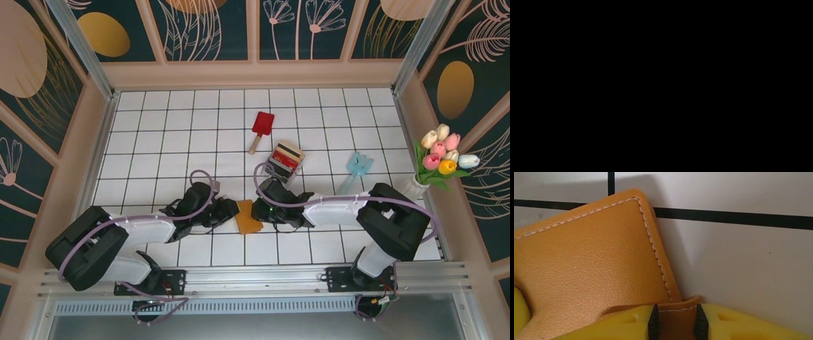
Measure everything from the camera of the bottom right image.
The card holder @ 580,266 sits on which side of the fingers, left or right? left
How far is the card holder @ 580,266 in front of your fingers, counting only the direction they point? 1.5cm
